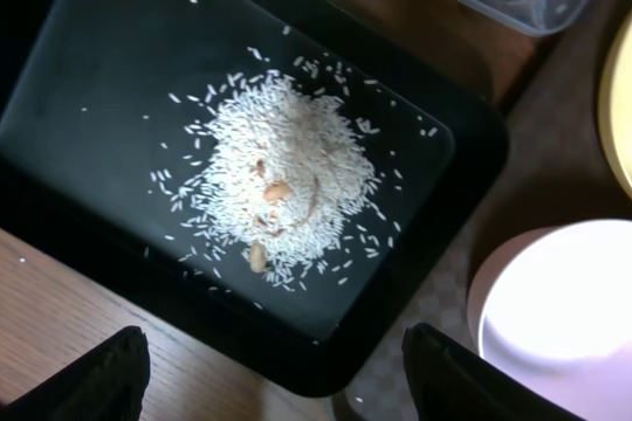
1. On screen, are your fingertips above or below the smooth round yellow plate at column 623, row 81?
The fingertips appear below the smooth round yellow plate at column 623, row 81 in the shot.
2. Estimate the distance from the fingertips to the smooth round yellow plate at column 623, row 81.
I'd put it at 250 millimetres.
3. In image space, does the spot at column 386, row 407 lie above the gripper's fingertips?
No.
